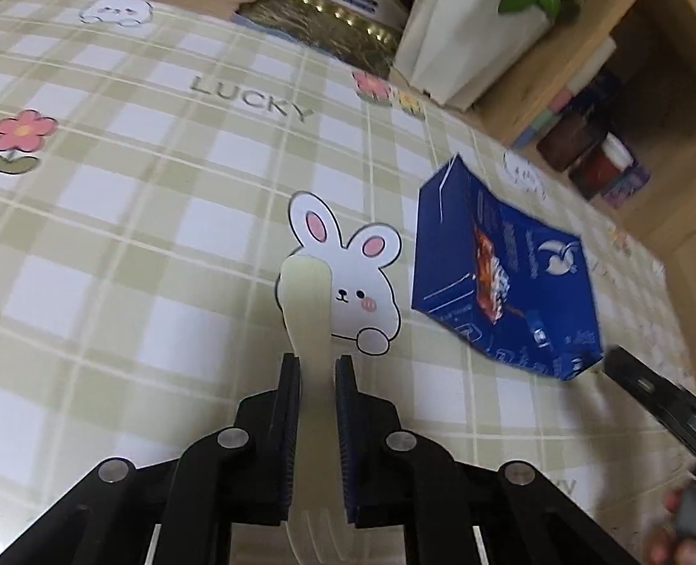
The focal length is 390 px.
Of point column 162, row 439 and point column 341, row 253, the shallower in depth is point column 162, row 439.
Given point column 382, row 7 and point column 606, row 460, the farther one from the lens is point column 382, row 7.
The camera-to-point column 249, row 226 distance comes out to 0.198 metres.
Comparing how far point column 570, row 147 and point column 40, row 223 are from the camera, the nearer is point column 40, row 223.
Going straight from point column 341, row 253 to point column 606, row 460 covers 0.275 metres.
